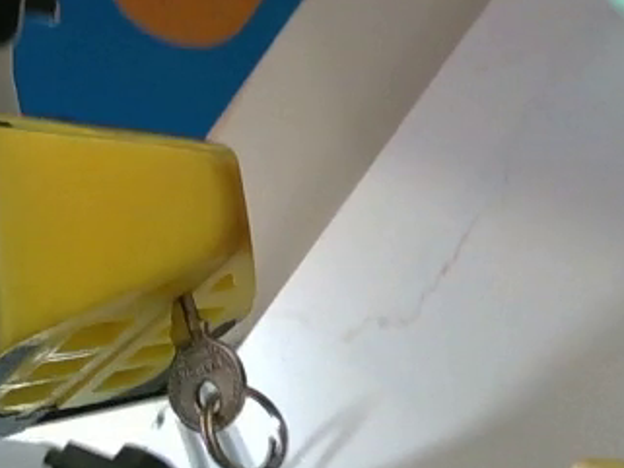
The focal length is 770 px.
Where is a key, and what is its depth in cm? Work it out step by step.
Pixel: (205, 375)
Endpoints: (173, 363), (240, 363)
Apparent span = 240 - 173 = 67 px
True span: about 1.0 cm
Distance = focal length * true span / apparent span = 770 * 1.0 / 67 = 11.5 cm
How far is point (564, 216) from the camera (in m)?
0.43
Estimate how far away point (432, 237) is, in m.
0.53
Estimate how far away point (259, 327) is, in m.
0.69
